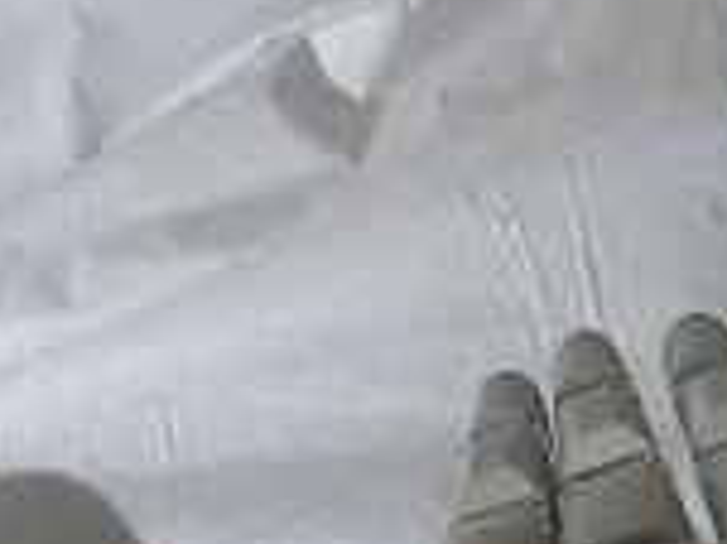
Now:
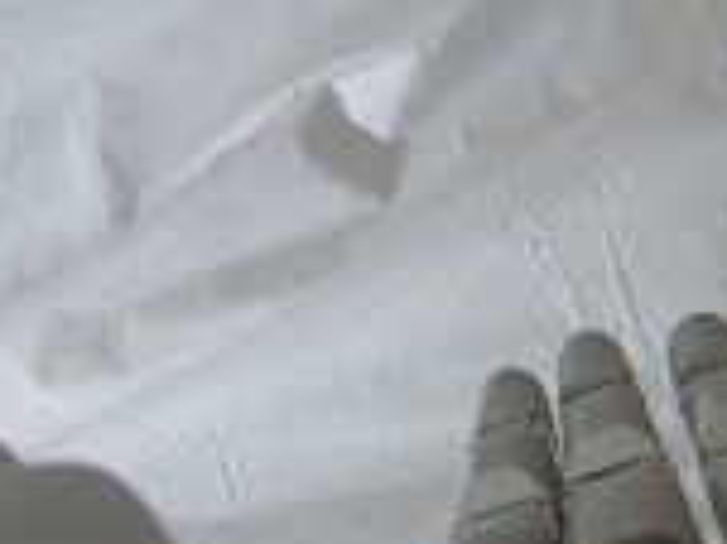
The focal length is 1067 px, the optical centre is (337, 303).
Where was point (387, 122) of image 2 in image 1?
[362, 80]
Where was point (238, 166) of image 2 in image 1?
[207, 111]
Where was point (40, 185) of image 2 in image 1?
[10, 114]
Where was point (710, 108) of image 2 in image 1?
[696, 95]
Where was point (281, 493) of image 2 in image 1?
[221, 453]
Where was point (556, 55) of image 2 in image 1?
[542, 26]
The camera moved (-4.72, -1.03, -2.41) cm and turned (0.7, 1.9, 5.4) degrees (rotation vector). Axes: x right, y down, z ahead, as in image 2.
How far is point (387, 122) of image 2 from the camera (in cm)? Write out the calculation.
Same point in image 1: (362, 80)
Lens distortion: small, but non-square pixels can throw off triangulation
Depth by eye ≈ 65.2 cm
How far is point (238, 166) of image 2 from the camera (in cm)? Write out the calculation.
Same point in image 1: (207, 111)
Lens distortion: small, but non-square pixels can throw off triangulation
Depth by eye ≈ 66.1 cm
